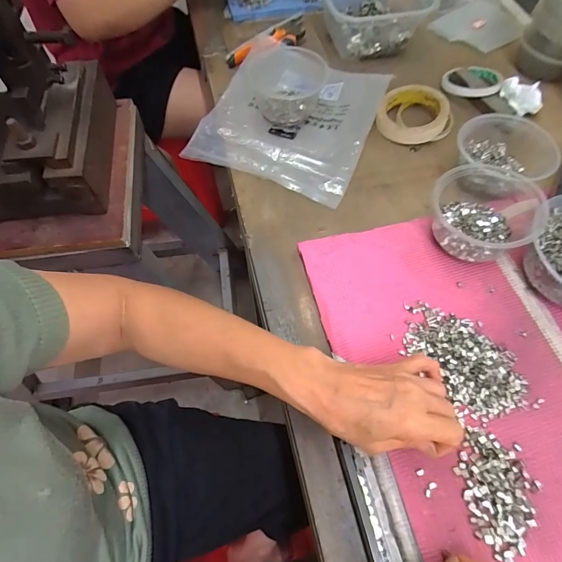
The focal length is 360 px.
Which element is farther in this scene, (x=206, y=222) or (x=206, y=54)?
(x=206, y=222)

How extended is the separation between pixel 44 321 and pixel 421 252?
0.384m

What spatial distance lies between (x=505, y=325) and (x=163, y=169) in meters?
0.654

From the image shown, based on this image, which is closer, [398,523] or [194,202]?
[398,523]

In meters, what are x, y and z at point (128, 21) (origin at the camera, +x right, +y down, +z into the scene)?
(-0.256, -0.433, 0.606)

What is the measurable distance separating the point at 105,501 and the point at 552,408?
439 millimetres

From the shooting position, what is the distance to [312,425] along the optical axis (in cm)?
35.5

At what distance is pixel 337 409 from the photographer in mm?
280

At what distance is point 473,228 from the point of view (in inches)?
16.41

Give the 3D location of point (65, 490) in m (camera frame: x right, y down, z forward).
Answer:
(-0.148, 0.144, 0.244)

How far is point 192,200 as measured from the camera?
840mm

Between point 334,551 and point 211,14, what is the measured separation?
0.807m

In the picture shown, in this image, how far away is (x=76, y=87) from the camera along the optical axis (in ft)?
1.643

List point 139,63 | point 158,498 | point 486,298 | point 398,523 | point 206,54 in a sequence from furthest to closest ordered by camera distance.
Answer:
point 139,63 → point 206,54 → point 158,498 → point 486,298 → point 398,523

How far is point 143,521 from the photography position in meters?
0.375

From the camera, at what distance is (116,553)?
33.5 cm

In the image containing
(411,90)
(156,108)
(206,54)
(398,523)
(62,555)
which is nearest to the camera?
(62,555)

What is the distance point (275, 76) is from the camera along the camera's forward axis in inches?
22.35

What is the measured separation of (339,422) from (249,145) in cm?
40.2

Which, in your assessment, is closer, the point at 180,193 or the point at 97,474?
the point at 97,474

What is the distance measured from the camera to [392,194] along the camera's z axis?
0.490 meters

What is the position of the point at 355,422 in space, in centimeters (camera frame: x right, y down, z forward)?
(5.7, 10.9, 27.6)

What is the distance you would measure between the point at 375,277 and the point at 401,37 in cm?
43.7
